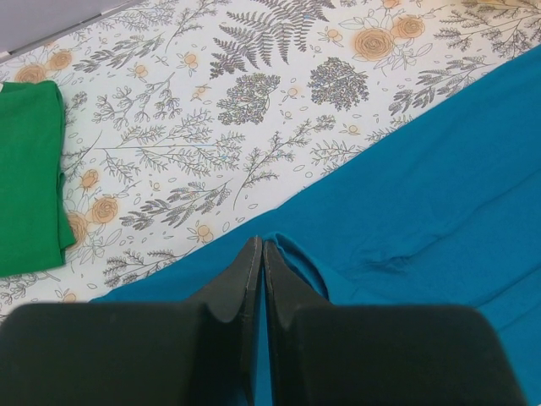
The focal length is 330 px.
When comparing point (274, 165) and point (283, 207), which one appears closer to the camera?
point (283, 207)

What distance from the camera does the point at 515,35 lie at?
1.051ft

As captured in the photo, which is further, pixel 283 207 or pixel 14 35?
pixel 14 35

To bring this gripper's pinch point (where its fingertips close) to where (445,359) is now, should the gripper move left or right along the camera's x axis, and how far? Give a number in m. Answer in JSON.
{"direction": "right", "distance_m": 0.018}

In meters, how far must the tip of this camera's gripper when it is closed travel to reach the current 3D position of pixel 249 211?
0.156

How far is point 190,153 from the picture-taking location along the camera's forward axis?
32.8 cm

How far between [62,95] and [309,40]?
281 mm

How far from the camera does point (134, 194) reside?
32.3 cm

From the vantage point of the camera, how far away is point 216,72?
0.351 m

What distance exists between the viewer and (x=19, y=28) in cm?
39.9

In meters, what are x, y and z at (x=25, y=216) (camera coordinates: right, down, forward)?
(-0.227, 0.010, 0.312)

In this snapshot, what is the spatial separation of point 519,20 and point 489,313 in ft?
0.936

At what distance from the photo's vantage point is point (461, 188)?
0.279 metres

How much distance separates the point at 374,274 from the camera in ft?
0.880

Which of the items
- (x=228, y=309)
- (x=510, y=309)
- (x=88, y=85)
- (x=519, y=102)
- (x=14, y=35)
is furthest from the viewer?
(x=14, y=35)

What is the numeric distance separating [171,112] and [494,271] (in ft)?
1.079

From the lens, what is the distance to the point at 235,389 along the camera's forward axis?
0.202ft

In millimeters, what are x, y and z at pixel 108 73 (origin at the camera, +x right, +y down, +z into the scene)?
(-175, -149, 369)

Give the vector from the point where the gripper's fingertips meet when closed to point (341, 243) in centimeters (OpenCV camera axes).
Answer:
(6.7, 1.3, 13.0)

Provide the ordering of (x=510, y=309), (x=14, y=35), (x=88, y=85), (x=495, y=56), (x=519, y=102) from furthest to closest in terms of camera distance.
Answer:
(x=14, y=35) > (x=88, y=85) > (x=495, y=56) > (x=519, y=102) > (x=510, y=309)

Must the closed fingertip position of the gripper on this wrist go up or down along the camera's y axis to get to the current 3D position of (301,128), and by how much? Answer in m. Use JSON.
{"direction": "up", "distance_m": 0.092}

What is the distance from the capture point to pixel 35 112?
344 millimetres

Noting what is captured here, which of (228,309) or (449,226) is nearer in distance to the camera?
(228,309)

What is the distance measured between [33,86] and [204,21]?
199mm

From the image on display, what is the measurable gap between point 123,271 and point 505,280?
0.322m

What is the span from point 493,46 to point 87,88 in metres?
0.425

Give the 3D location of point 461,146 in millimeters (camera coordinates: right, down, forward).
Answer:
(174, -52, 289)
